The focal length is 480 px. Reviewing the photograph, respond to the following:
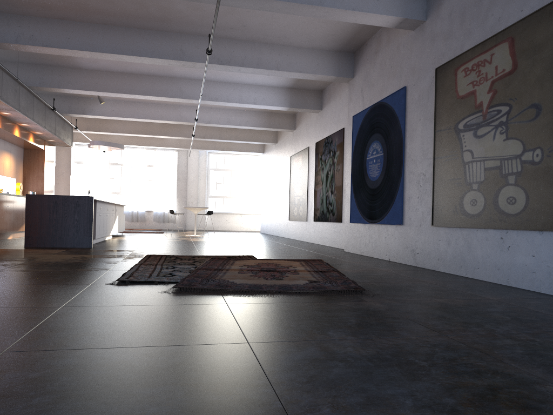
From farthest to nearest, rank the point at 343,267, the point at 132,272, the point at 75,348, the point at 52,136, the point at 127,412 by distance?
the point at 52,136
the point at 343,267
the point at 132,272
the point at 75,348
the point at 127,412

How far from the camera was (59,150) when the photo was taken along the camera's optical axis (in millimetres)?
18752

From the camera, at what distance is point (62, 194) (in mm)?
18781

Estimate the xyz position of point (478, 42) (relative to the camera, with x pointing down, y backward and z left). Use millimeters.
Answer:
(-2024, -5534, -2096)

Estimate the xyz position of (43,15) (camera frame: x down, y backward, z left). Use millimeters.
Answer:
(-3427, -8116, 4304)

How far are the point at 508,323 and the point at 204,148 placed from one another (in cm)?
1830

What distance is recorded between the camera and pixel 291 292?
4119mm

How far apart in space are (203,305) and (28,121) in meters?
9.75

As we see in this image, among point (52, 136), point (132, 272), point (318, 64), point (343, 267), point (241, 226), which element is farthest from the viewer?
point (241, 226)

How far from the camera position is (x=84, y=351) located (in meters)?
2.18

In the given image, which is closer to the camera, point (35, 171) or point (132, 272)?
point (132, 272)

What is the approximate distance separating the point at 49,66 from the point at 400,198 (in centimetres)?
861

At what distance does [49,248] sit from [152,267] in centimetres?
389

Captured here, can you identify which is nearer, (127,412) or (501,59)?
(127,412)

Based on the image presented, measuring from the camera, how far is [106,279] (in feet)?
15.1

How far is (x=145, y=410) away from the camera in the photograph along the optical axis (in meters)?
1.54

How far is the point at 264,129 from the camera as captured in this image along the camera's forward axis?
15239 millimetres

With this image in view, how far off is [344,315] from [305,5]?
470 cm

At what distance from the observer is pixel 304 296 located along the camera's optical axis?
3.90 meters

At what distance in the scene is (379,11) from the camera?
21.5 feet

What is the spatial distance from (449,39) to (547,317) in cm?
413

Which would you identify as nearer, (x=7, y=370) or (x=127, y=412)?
(x=127, y=412)

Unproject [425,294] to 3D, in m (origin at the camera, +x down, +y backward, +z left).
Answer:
(0.67, -4.19, -1.13)
